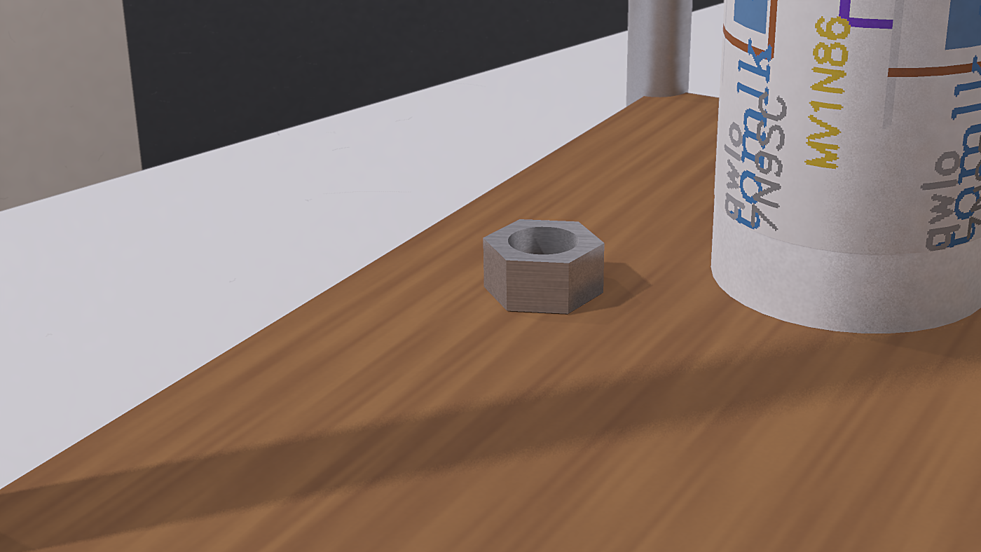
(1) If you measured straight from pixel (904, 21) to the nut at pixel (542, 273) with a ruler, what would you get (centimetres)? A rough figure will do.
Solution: 7
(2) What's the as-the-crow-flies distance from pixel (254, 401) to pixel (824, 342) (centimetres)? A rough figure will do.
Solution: 10
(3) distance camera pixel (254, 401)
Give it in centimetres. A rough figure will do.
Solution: 24
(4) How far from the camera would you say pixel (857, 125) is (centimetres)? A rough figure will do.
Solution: 24
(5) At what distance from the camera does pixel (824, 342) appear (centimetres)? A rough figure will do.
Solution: 26
